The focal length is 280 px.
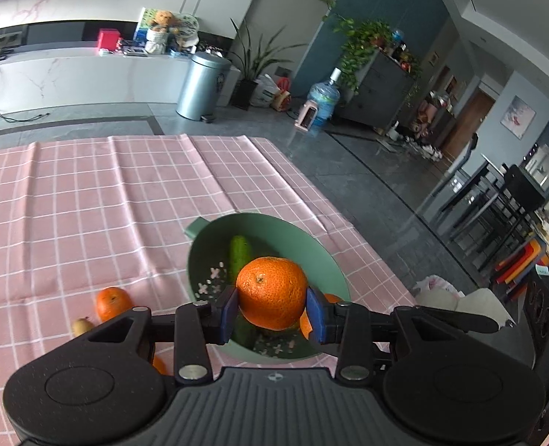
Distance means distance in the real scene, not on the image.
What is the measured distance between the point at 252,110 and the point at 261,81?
10.07 inches

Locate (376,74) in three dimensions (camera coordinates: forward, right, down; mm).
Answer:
(2466, 1081, -1577)

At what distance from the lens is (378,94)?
2763 millimetres

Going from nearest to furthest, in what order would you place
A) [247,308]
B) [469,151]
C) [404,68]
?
[247,308]
[469,151]
[404,68]

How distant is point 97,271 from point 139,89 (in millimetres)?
1560

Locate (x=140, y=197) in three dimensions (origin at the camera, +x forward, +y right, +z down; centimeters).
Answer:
(40.3, -21.4, -4.1)

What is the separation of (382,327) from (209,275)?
0.894 feet

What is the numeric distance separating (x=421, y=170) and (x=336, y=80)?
1.87 meters

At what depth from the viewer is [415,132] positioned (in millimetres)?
4465

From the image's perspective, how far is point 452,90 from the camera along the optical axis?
4.21 meters

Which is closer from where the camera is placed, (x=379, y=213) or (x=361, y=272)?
(x=361, y=272)

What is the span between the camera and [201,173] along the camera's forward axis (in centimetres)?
51.3

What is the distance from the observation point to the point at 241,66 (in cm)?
189.9

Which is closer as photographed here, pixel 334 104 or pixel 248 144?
pixel 248 144

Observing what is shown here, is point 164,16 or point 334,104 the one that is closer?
point 164,16

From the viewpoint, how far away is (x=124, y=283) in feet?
0.96

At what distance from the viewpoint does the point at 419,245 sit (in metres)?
1.67

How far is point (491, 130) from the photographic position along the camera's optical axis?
2953mm

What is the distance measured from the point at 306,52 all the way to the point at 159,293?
8.436 feet

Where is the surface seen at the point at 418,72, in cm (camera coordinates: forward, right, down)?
(285.5, 188.0, -198.6)

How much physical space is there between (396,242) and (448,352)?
5.380 ft

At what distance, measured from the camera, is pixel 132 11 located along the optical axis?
45.86 inches

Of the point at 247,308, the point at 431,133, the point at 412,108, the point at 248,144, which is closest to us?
the point at 247,308
